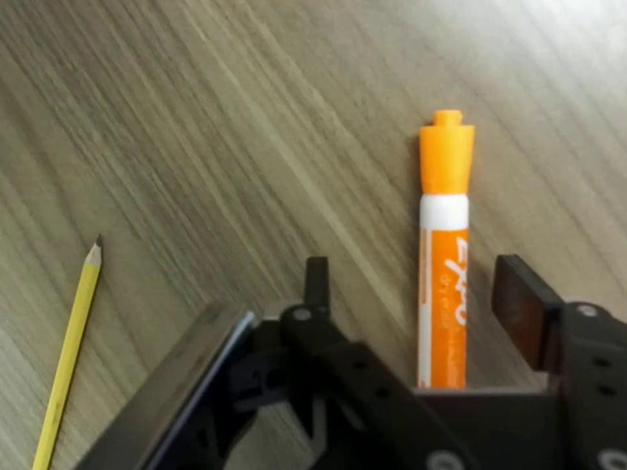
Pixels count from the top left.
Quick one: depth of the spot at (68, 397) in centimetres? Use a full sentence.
As far as I can tell, the spot at (68, 397) is 23.5 cm from the camera.
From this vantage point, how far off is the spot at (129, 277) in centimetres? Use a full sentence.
From where the picture was taken, the spot at (129, 277) is about 21.6 cm away.
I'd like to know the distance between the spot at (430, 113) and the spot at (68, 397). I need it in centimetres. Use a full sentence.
distance from the spot at (430, 113) to the spot at (68, 397) is roughly 21.1 cm
